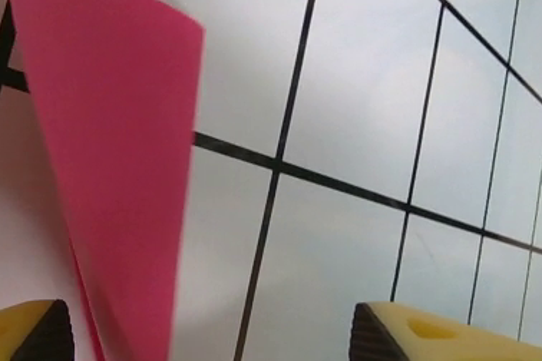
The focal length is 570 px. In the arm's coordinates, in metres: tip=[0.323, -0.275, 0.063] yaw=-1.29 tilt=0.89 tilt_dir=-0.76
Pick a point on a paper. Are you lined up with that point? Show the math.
Paper: pixel (112, 56)
Going straight down, the gripper lands at: (45, 260)
Offset right in the picture ≈ 0.016 m
Offset up in the picture ≈ 0.046 m
Picture right, in the arm's axes = (cos(yaw), sin(yaw)) = (cos(-1.29), sin(-1.29)) = (0.277, -0.961)
Picture up, in the arm's axes = (-sin(yaw), cos(yaw)) = (0.961, 0.277)
Move = offset right * picture right + offset up * picture up = 0.016 * (0.277, -0.961) + 0.046 * (0.961, 0.277) = (0.049, -0.003) m
New position = tip + move = (0.323, -0.275) + (0.049, -0.003) = (0.372, -0.278) m
Distance to move = sqrt(0.049^2 + (-0.003)^2) = 0.049 m
Lined up (within 0.02 m)? 0.049 >= 0.02, so no
